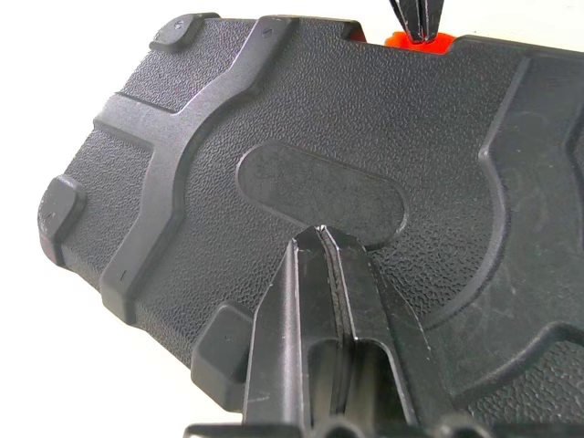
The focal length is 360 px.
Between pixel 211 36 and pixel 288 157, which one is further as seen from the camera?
pixel 211 36

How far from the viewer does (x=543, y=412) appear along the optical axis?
0.08 meters

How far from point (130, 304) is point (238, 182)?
6.2cm

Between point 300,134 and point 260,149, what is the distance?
0.052 ft

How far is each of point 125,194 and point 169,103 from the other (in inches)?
1.78

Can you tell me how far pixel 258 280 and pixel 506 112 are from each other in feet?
0.30

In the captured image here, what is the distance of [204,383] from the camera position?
0.12 metres

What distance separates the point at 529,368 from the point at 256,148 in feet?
0.34

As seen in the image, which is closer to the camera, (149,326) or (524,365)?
(524,365)

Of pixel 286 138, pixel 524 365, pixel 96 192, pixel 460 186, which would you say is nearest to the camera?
pixel 524 365

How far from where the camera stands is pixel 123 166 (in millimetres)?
162

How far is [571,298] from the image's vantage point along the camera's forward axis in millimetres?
84

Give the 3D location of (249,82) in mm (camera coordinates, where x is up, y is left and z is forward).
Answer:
(55, 16, 143)

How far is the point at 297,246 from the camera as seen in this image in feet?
0.27

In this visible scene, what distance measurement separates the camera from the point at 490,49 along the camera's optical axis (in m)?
0.11

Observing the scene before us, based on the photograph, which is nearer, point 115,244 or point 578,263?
point 578,263

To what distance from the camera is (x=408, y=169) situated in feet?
0.36

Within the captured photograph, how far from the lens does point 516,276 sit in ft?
0.29

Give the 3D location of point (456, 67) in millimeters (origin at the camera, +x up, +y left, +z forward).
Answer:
(50, -54, 116)

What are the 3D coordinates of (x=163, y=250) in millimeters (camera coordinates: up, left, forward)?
(-11, 48, 136)

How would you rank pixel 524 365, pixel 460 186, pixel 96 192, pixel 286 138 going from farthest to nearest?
pixel 96 192 > pixel 286 138 > pixel 460 186 > pixel 524 365

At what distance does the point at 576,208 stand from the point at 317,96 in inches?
3.44

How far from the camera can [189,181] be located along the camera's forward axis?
0.462 feet
